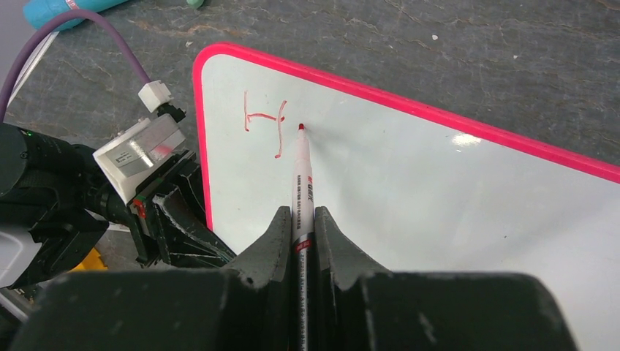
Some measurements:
Input: What depth does the camera see the point at x=153, y=93 at in inches? Number only.
Output: 9.5
Input: As seen in the photo, which lies farther from the camera: the point at x=96, y=17 or the point at x=375, y=194?
Output: point at x=96, y=17
Input: For my depth test, please say which of the point at x=605, y=263 and the point at x=611, y=156 is the farther object.
Output: point at x=611, y=156
Input: In this picture, how far from the camera is the point at x=316, y=147 in inches? Number only.
Output: 7.5
